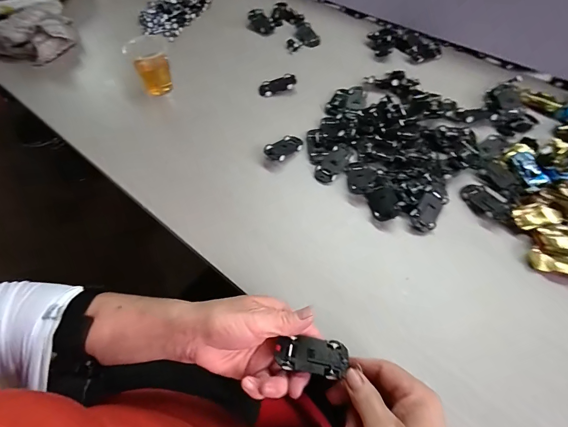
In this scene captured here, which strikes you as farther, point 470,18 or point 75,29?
point 470,18

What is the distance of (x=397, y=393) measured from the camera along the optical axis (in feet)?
0.819

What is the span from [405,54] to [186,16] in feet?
1.510

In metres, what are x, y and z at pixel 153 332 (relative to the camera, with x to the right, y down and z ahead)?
(-0.117, 0.106, 0.288)

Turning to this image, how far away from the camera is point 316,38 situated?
63.6 centimetres

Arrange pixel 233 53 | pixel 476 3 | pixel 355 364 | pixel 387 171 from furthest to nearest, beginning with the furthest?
pixel 476 3, pixel 233 53, pixel 387 171, pixel 355 364

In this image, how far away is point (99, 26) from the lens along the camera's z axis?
65.1 cm

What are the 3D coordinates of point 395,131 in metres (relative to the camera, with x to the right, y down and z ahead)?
(0.159, -0.118, 0.460)

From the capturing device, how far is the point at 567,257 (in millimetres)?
365

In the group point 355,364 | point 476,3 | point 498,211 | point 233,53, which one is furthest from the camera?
point 476,3

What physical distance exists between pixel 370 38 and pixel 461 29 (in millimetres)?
372

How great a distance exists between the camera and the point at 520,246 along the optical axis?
0.383 meters

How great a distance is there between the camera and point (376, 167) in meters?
0.453

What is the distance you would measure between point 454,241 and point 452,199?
0.201 feet

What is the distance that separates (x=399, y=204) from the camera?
40.4 centimetres

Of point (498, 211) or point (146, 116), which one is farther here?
point (146, 116)

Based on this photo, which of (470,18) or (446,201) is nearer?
(446,201)

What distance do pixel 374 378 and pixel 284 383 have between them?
0.076 metres

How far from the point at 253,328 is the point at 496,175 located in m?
0.375

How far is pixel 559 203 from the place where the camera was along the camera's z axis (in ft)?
1.308

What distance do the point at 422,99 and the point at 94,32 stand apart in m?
0.647

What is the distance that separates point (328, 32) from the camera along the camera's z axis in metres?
0.649

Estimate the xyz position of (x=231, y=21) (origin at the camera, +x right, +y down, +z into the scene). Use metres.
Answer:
(-0.112, -0.407, 0.684)
